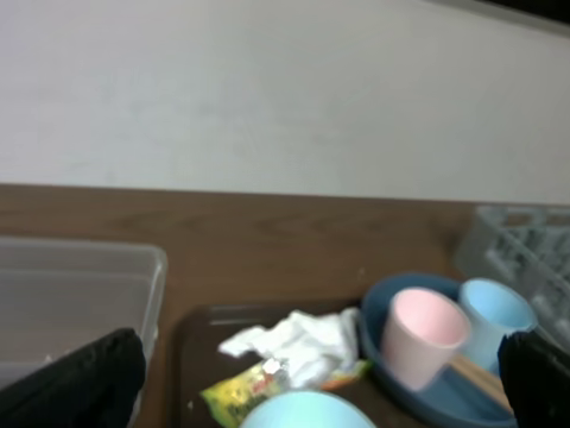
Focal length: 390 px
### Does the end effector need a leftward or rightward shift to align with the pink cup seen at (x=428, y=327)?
right

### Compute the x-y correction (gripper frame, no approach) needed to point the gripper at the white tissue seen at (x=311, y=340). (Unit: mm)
10 to the left, 225 down

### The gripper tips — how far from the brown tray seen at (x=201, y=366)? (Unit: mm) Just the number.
323

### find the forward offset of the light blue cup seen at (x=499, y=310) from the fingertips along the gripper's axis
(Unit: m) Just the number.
0.271

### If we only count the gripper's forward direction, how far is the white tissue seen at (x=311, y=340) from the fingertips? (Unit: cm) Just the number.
23.5

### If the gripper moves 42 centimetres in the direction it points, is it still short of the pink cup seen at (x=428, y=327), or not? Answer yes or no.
no

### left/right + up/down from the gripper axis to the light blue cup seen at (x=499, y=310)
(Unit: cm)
20.1 to the right, 21.6 down

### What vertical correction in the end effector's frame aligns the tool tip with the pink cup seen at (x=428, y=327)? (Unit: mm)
210 down

